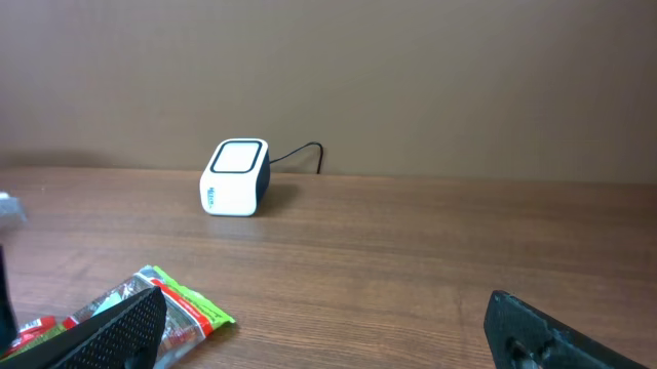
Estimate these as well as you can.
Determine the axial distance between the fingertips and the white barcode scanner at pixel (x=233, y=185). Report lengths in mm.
approx. 374 mm
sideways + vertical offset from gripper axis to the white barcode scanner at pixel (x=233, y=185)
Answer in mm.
138 mm left / 135 mm down
